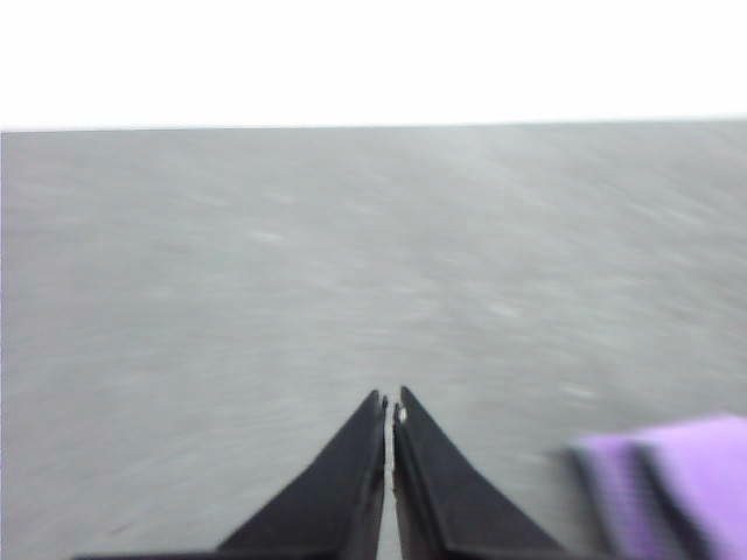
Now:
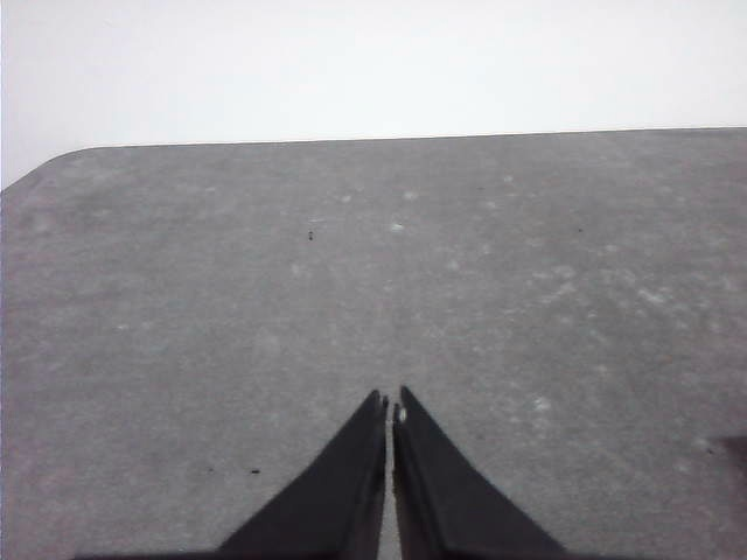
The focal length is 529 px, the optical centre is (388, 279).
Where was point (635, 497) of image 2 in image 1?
hidden
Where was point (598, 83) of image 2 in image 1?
[461, 80]
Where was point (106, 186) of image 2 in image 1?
out of view
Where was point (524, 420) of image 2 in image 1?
hidden
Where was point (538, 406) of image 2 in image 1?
hidden
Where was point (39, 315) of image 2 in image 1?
out of view
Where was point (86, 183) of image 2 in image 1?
out of view
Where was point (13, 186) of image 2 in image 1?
out of view
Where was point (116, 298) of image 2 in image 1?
out of view
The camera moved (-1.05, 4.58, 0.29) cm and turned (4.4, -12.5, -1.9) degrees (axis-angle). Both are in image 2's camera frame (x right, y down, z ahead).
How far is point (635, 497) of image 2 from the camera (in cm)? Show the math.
In image 1: hidden, so can't triangulate
Depth ≈ 23.8 cm
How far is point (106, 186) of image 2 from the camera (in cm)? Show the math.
In image 1: out of view, so can't triangulate
Depth ≈ 58.8 cm
